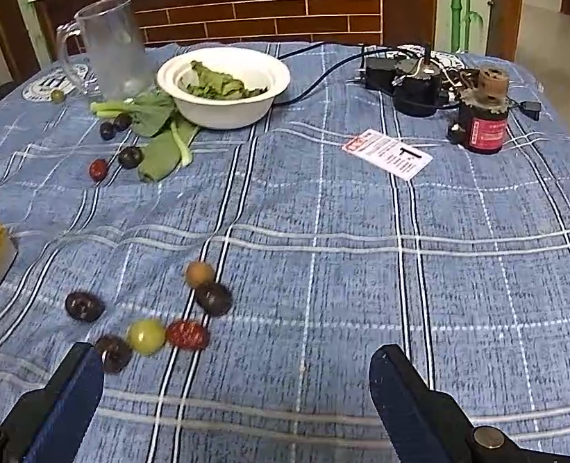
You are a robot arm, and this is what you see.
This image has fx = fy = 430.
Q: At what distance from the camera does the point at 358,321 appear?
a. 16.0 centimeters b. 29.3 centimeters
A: b
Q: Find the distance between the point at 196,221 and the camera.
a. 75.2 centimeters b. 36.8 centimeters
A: b
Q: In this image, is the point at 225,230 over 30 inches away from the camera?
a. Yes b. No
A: b
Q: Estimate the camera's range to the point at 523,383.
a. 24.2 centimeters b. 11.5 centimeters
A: a
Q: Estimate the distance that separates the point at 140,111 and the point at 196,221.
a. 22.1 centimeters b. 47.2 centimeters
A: a
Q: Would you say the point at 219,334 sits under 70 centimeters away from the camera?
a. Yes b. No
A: a
